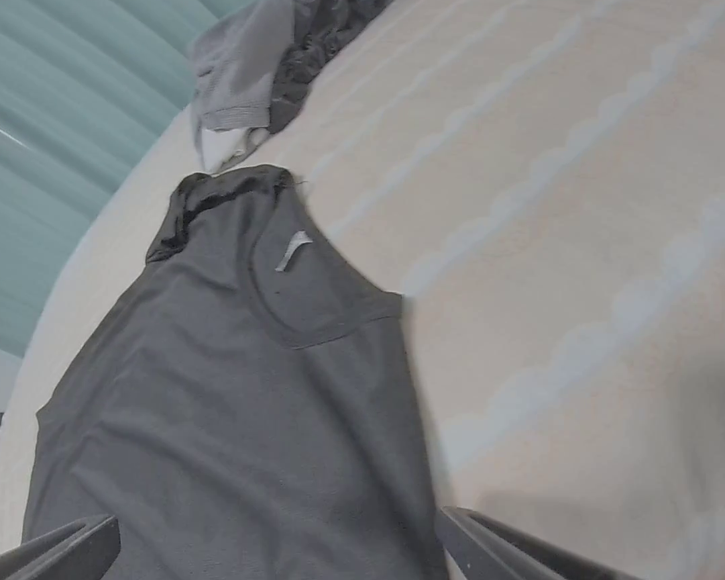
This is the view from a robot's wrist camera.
- the surface at 115,260 z distance from camera: 56.1cm
- the surface at 161,132/the surface at 172,307 farther from lens: the surface at 161,132
- the surface at 3,149 range from camera: 104.4cm
- the surface at 495,458 vs the surface at 296,172 closest: the surface at 495,458
- the surface at 361,189 depth (from camera): 23.8cm
